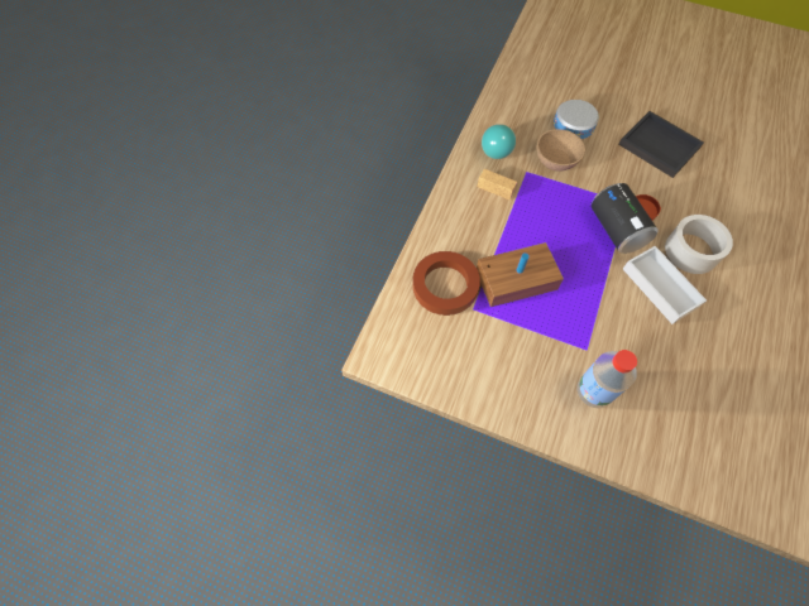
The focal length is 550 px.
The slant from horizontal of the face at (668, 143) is 0 deg.
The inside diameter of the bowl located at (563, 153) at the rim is 8.7 centimetres.
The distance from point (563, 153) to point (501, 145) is 14.7 centimetres.
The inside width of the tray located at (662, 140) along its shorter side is 9.4 centimetres.
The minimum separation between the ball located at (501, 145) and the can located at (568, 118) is 10.9 centimetres.
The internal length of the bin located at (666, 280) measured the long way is 12.0 centimetres.
